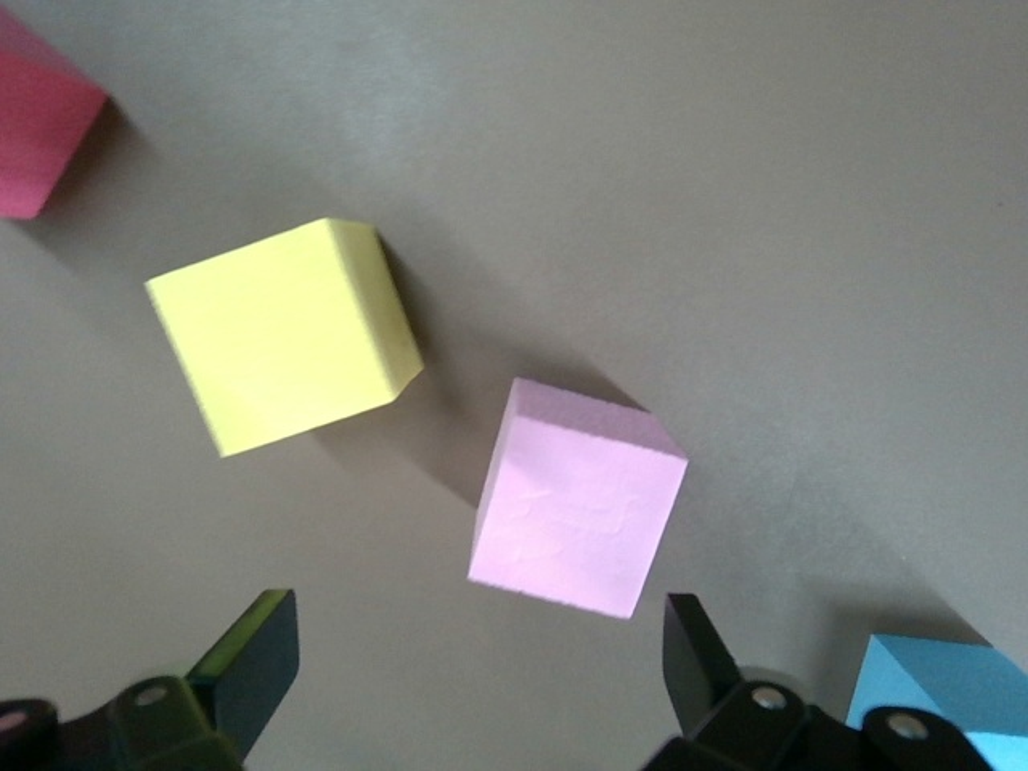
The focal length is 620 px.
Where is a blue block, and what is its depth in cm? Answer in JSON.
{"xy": [969, 683], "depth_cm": 25.6}
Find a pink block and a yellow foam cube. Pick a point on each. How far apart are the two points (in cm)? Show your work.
Pink block: pixel (587, 473), depth ≈ 20.7 cm
Yellow foam cube: pixel (286, 328), depth ≈ 19.3 cm
Gap in the image plane ≈ 10.6 cm
Depth gap = 20.7 - 19.3 = 1.4 cm
Distance = √(gap in the image plane² + depth gap²) = √(10.6² + 1.4²) = 10.7 cm
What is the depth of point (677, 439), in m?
0.27
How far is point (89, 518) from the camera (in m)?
0.28
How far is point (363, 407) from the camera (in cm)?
19.9
